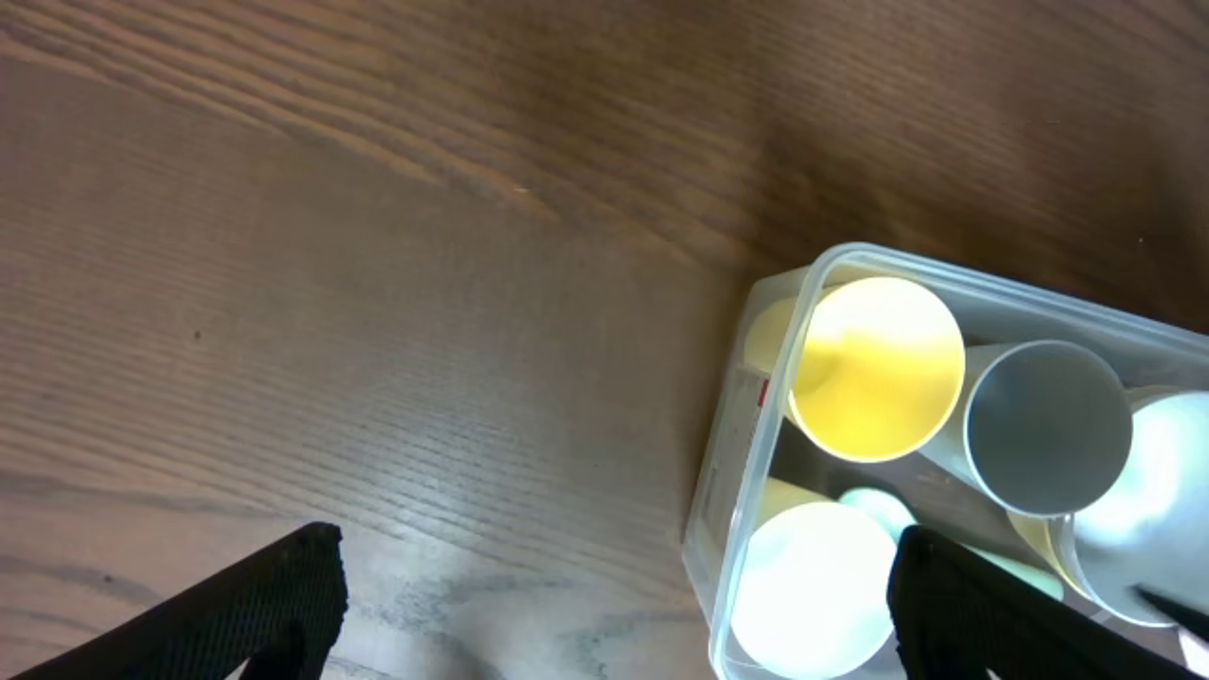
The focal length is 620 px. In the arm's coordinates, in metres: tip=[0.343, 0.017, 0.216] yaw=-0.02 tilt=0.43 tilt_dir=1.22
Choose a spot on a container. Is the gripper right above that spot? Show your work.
Container: at (1009, 312)
Spot straight below the gripper: (542, 384)
Offset right in the picture ≈ 0.191 m
Offset up in the picture ≈ 0.040 m
Picture right, in the arm's axes = (cos(yaw), sin(yaw)) = (cos(-0.02), sin(-0.02)) = (1.000, -0.020)
Picture up, in the arm's axes = (-sin(yaw), cos(yaw)) = (0.020, 1.000)
Move = offset right × picture right + offset up × picture up = 0.191 × (1.000, -0.020) + 0.040 × (0.020, 1.000) = (0.192, 0.036) m
Goal = tip + move = (0.343, 0.017) + (0.192, 0.036) = (0.535, 0.053) m
Distance to move = √(0.192² + 0.036²) = 0.195 m
Lined up (within 0.02 m)? 0.195 ≥ 0.02, so no
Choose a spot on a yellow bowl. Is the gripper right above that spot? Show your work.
Yellow bowl: at (875, 393)
Spot straight below the gripper: (542, 384)
Offset right in the picture ≈ 0.152 m
Offset up in the picture ≈ 0.001 m
Picture right, in the arm's axes = (cos(yaw), sin(yaw)) = (cos(-0.02), sin(-0.02)) = (1.000, -0.020)
Picture up, in the arm's axes = (-sin(yaw), cos(yaw)) = (0.020, 1.000)
Move = offset right × picture right + offset up × picture up = 0.152 × (1.000, -0.020) + 0.001 × (0.020, 1.000) = (0.152, -0.002) m
Goal = tip + move = (0.343, 0.017) + (0.152, -0.002) = (0.495, 0.015) m
Distance to move = √(0.152² + (-0.002)²) = 0.152 m
Lined up (within 0.02 m)? 0.152 ≥ 0.02, so no
